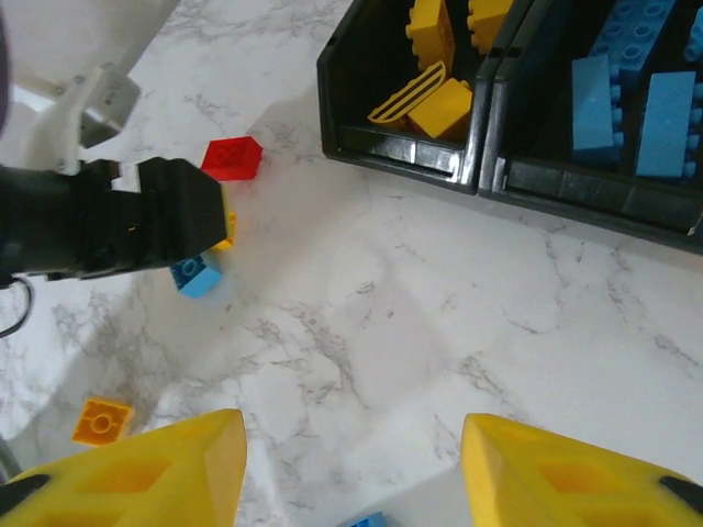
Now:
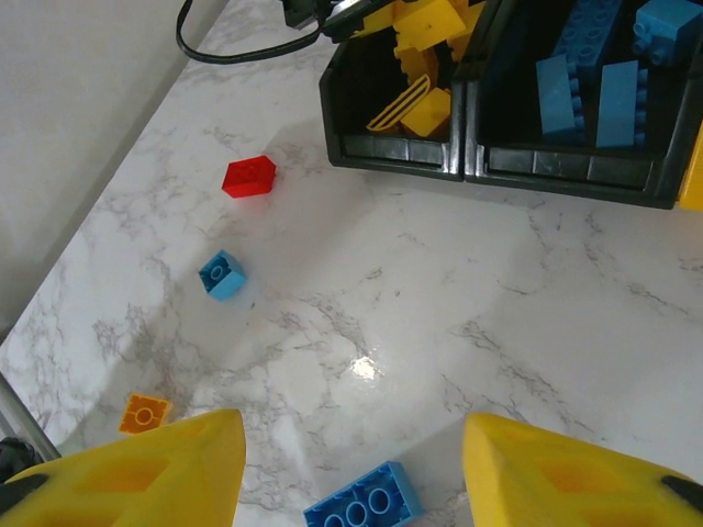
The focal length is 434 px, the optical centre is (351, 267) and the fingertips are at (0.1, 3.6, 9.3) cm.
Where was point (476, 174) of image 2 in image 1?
[491, 189]
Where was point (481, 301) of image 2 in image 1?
[485, 335]
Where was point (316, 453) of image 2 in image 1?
[289, 486]
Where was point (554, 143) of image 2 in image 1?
[587, 164]
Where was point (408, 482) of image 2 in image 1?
out of view
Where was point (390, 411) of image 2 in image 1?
[374, 449]
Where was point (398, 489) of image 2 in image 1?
out of view
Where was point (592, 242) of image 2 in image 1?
[617, 280]
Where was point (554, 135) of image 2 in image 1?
[586, 153]
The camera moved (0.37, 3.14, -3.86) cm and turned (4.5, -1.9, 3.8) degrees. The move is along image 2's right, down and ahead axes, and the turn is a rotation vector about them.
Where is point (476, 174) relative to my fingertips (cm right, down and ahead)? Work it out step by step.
In image 1: (491, 189)
Lens distortion: small
Without the rotation = (491, 189) rotated by (-4.5, 1.9, -3.8) degrees = (501, 214)
Shift in y = 214 - 174 = 40 px
Pixels from centre = 214 - 267 = -53 px
Depth = (focal length * move down - pixels from centre * move ahead) / shift = (434 * 3.14 - (-53) * (-3.86)) / 40 = (1362.76 - 204.58) / 40 = 1158.18 / 40 = 29.0 cm
Right of the camera = (x - centre x) * depth / focal length = (476 - 351) * 29.0 / 434 = 8.4 cm
Down from the camera = (y - centre y) * depth / focal length = (174 - 267) * 29.0 / 434 = -6.2 cm
From the fingertips = (right, down, depth) - fingertips = (8.4, -6.2, 29.0) - (0.1, 3.6, 9.3) = (8.3, -9.8, 19.7) cm
Would closing now pinch that exact spot? no
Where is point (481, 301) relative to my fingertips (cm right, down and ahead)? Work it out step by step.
In image 1: (485, 335)
Lens distortion: small
Without the rotation = (485, 335) rotated by (-4.5, 1.9, -3.8) degrees = (509, 362)
Shift in y = 362 - 301 = 61 px
Pixels from centre = 362 - 267 = 95 px
Depth = (focal length * move down - pixels from centre * move ahead) / shift = (434 * 3.14 - 95 * (-3.86)) / 61 = (1362.76 - (-366.7)) / 61 = 1729.46 / 61 = 28.4 cm
Right of the camera = (x - centre x) * depth / focal length = (481 - 351) * 28.4 / 434 = 8.5 cm
Down from the camera = (y - centre y) * depth / focal length = (301 - 267) * 28.4 / 434 = 2.2 cm
From the fingertips = (right, down, depth) - fingertips = (8.5, 2.2, 28.4) - (0.1, 3.6, 9.3) = (8.4, -1.4, 19.1) cm
Would closing now pinch that exact spot? no
